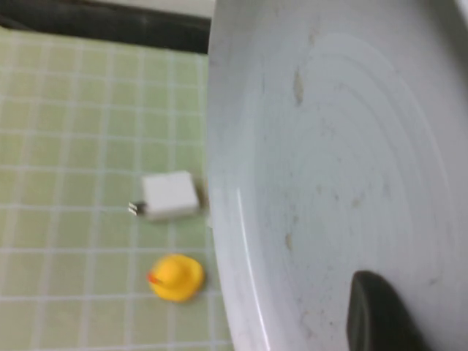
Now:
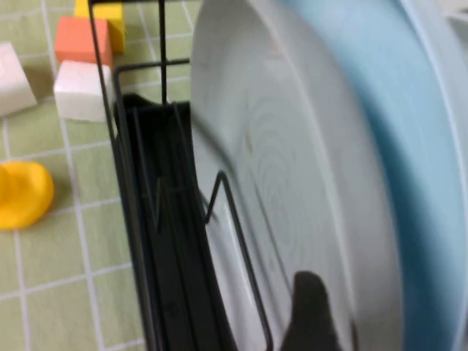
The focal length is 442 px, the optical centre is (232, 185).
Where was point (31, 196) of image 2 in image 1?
[190, 283]
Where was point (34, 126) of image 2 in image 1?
[190, 229]
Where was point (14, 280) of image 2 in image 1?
[168, 336]
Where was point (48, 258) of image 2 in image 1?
[191, 326]
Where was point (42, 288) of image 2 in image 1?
[186, 346]
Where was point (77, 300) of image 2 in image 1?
out of view
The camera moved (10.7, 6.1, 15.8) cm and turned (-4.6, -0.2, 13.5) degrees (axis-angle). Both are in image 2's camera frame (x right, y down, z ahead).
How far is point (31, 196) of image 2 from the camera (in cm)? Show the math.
Match in image 1: (190, 283)
Lens distortion: small
With the camera's turn undone = (190, 283) rotated by (4.6, 0.2, -13.5) degrees = (212, 253)
Shift in x = 212 - 31 = 181 px
Pixels from centre = 212 - 232 = -20 px
Depth = (focal length * move right - pixels from centre * move ahead) / shift = (442 * 10.7 - (-20) * 15.8) / 181 = (4729.4 - (-316)) / 181 = 5045.4 / 181 = 27.9 cm
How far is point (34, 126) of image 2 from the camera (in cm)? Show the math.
Match in image 1: (190, 229)
Lens distortion: small
With the camera's turn undone = (190, 229) rotated by (4.6, 0.2, -13.5) degrees = (199, 202)
Shift in x = 199 - 34 = 165 px
Pixels from centre = 199 - 232 = -33 px
Depth = (focal length * move right - pixels from centre * move ahead) / shift = (442 * 10.7 - (-33) * 15.8) / 165 = (4729.4 - (-521.4)) / 165 = 5250.8 / 165 = 31.8 cm
